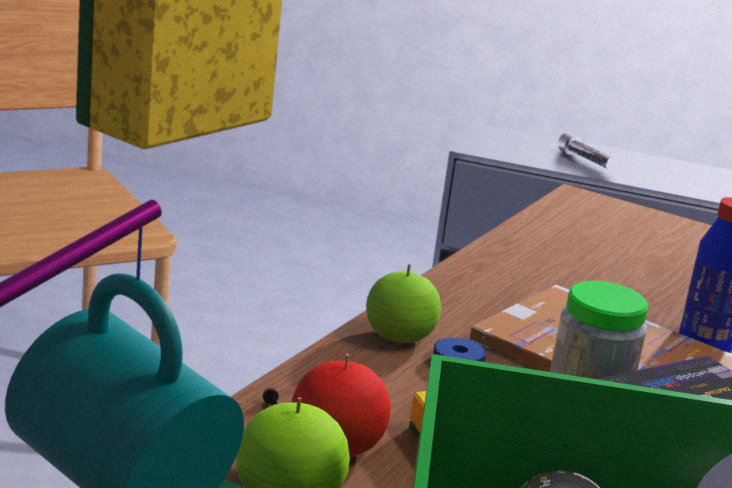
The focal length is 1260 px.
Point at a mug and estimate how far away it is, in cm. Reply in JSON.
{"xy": [122, 400], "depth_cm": 56.0}
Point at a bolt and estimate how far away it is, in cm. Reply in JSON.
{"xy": [271, 396], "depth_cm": 92.9}
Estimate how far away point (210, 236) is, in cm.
349.0
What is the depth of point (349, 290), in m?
3.268
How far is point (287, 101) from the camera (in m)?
3.805
